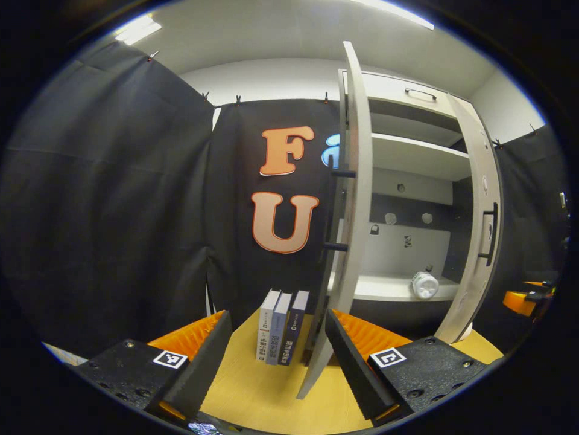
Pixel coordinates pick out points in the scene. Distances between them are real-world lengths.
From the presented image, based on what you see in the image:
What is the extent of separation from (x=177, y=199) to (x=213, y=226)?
261mm

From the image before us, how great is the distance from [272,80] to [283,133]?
2.019 feet

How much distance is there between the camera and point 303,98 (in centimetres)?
101.0

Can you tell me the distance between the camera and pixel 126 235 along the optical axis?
0.500 m

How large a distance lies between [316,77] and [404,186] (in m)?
1.054

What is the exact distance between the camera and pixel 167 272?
0.678 metres

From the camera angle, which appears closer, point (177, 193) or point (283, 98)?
point (177, 193)

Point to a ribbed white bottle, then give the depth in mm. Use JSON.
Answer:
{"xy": [423, 286], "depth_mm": 351}

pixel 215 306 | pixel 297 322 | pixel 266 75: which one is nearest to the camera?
pixel 297 322

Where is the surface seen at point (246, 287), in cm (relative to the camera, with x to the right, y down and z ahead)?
(-23.5, 43.7, 98.1)

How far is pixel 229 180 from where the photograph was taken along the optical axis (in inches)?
39.68

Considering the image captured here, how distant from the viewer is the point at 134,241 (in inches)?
20.94

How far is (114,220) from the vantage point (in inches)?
17.80

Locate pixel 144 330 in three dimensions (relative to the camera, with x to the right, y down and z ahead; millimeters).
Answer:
(-580, 519, 479)

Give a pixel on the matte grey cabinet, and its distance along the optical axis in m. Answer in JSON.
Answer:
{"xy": [414, 157], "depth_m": 0.502}

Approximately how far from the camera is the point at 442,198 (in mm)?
623

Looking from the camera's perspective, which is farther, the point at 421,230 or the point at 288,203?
the point at 288,203

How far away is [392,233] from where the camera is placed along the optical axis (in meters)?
0.674

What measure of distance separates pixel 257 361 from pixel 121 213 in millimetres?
718

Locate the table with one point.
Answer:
(257, 393)
